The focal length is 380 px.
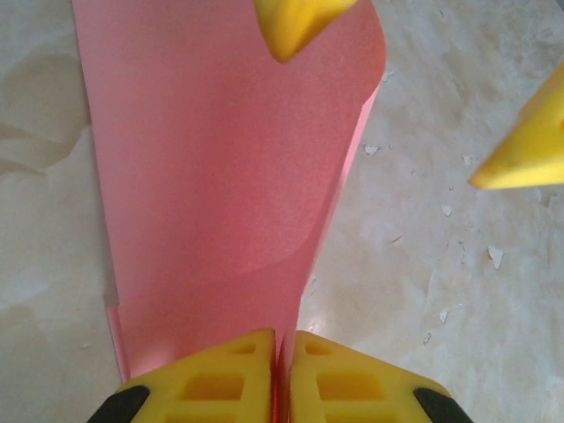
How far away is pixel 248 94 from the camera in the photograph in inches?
5.53

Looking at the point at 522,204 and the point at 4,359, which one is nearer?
the point at 4,359

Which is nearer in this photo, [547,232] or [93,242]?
[93,242]

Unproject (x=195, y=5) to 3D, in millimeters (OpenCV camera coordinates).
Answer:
(-32, -77, 140)

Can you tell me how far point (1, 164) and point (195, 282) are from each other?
0.058 meters

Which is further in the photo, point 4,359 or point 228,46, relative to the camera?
point 228,46

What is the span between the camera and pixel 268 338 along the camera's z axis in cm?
8.4

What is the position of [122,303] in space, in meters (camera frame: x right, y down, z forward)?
(-0.042, 0.024, 0.099)

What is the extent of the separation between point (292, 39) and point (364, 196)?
3.95 inches

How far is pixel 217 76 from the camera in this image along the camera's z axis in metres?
0.136

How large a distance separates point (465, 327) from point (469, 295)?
0.018 m

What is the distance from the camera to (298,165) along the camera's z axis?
14.3 centimetres

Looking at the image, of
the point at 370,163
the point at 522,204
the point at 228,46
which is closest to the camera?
the point at 228,46

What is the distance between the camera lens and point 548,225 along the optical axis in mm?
256

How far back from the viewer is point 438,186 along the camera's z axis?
0.198 meters

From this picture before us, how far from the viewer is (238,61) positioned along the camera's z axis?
0.467 ft

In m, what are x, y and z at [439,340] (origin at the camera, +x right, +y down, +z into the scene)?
(0.067, 0.055, 0.161)

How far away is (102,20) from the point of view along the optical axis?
0.120 meters

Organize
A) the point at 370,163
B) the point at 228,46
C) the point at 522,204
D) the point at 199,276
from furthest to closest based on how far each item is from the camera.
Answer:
1. the point at 522,204
2. the point at 370,163
3. the point at 228,46
4. the point at 199,276

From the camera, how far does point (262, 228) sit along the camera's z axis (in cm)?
12.9

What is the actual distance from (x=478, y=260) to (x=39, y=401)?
0.633 feet

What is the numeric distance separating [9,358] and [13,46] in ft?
0.270

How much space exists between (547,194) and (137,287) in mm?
286
